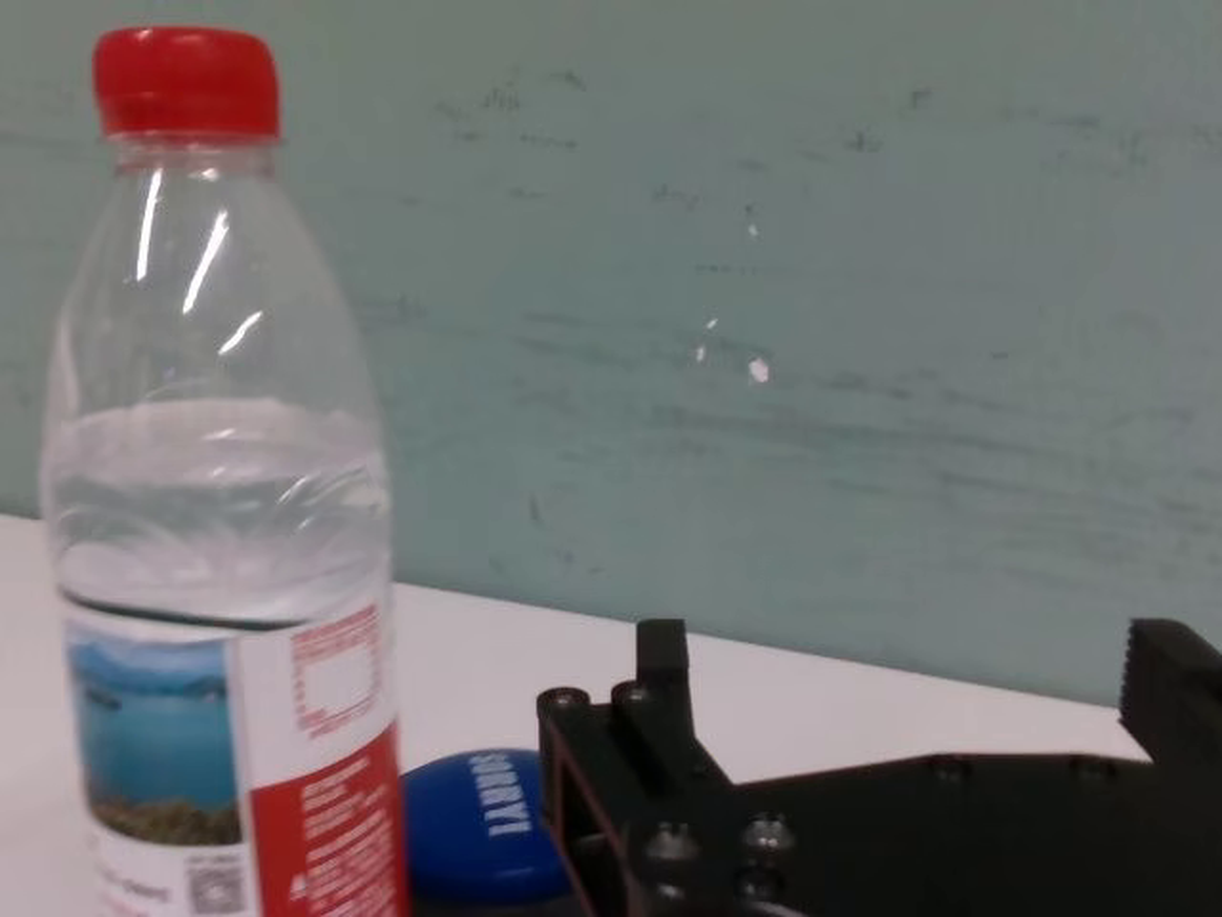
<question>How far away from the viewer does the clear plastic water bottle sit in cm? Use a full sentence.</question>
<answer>The distance from the camera to the clear plastic water bottle comes out to 20.3 centimetres.</answer>
